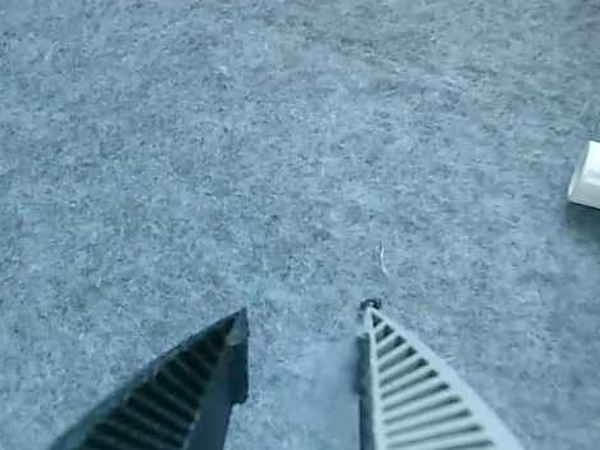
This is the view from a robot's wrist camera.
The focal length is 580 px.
point-to-point distance the surface at x=58, y=86–the surface at x=98, y=331: 117 millimeters.
range to the surface at x=500, y=55: 222 millimeters.
the surface at x=137, y=445 camera distance: 89 millimeters.
